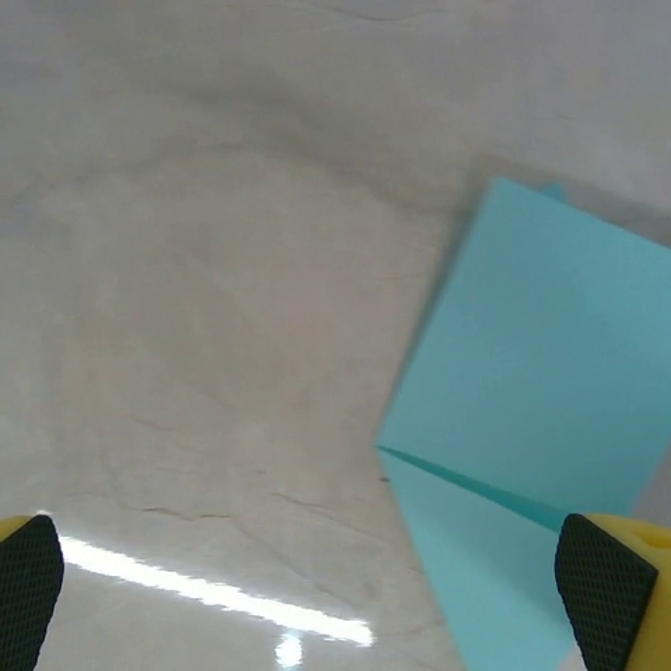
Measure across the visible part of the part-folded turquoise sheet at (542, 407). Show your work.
Physical size ≈ 14.8 cm
Edge pixels: (444, 612), (627, 232)
Size in pixels = √((627 - 444)² + (612 - 232)²) = 422 px
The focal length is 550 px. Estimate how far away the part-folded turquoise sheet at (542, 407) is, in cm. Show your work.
Distance from the camera = focal length · physical size / size in pixels = 550 · 14.8 / 422 = 19.3 cm
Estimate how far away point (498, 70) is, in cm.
18.2
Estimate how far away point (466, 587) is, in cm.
19.8
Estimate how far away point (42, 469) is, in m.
0.164
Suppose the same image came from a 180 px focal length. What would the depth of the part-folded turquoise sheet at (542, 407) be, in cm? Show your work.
Distance from the camera = focal length · physical size / size in pixels = 180 · 14.8 / 422 = 6.3 cm
